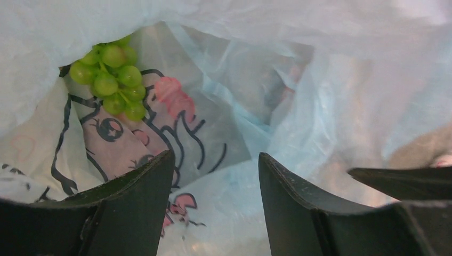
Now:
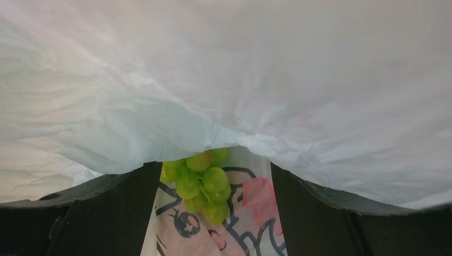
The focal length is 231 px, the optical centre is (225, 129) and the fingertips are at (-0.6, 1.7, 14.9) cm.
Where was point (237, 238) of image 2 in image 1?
[158, 131]
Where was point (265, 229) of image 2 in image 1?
[178, 120]
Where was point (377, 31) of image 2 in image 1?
out of view
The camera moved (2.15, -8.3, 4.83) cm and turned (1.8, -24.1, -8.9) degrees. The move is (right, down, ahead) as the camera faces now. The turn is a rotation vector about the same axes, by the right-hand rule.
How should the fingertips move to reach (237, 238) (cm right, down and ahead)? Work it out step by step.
In image 1: (158, 131)
Lens distortion: small
Without the rotation = (158, 131) rotated by (-1.8, 24.1, 8.9) degrees = (257, 136)
Shift in y = 136 - 238 = -102 px
Pixels from centre = 136 - 129 = 7 px
Depth = (focal length · move down - pixels from centre · move ahead) / shift = (231 · (-8.3) - 7 · 4.83) / (-102) = (-1917.3 - 33.81) / (-102) = -1951.11 / (-102) = 19.1 cm
Right of the camera = (x - centre x) · depth / focal length = (237 - 225) · 19.1 / 231 = 1.0 cm
Down from the camera = (y - centre y) · depth / focal length = (238 - 129) · 19.1 / 231 = 9.0 cm
Offset = (right, down, depth) - fingertips = (1.0, 9.0, 19.1) - (-0.6, 1.7, 14.9) = (1.6, 7.3, 4.2) cm
Would closing now pinch that exact spot? no
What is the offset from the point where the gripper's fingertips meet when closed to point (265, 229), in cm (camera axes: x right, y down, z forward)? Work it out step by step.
In image 1: (178, 120)
Lens distortion: small
Without the rotation = (178, 120) rotated by (-1.8, 24.1, 8.9) degrees = (278, 128)
Shift in y = 128 - 229 = -101 px
Pixels from centre = 128 - 129 = -1 px
Depth = (focal length · move down - pixels from centre · move ahead) / shift = (231 · (-8.3) - (-1) · 4.83) / (-101) = (-1917.3 - (-4.83)) / (-101) = -1912.47 / (-101) = 18.9 cm
Right of the camera = (x - centre x) · depth / focal length = (265 - 225) · 18.9 / 231 = 3.3 cm
Down from the camera = (y - centre y) · depth / focal length = (229 - 129) · 18.9 / 231 = 8.2 cm
Offset = (right, down, depth) - fingertips = (3.3, 8.2, 18.9) - (-0.6, 1.7, 14.9) = (3.9, 6.5, 4.0) cm
Would closing now pinch that exact spot? no
